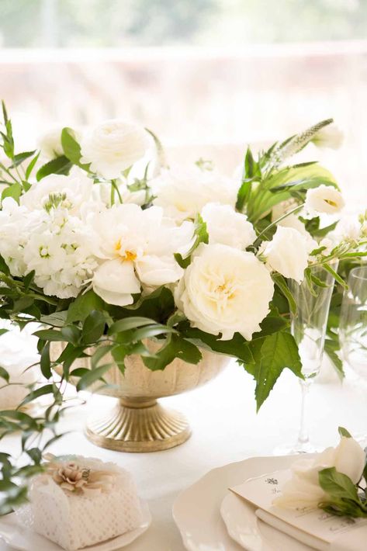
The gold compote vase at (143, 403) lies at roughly 126 centimetres from the camera.
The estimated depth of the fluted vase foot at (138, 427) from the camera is 126 centimetres.
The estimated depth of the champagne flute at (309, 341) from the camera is 121 centimetres.
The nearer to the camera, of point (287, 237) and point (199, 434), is point (287, 237).
